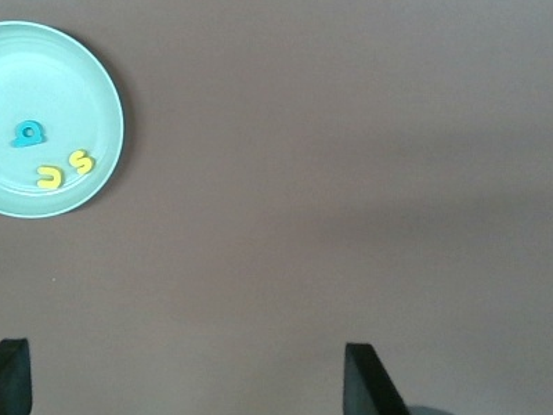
Which way must you shift to be aligned with the blue plate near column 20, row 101: left or right? Answer: left
The blue plate — how far ahead of the fingertips along the approach axis (centimeters)? A rough figure will do. Answer: 39
Using the camera on my hand, how far up or down is the blue plate from where I point (centimeters)? A rough figure will do. Use signs: + is up. Answer: +7
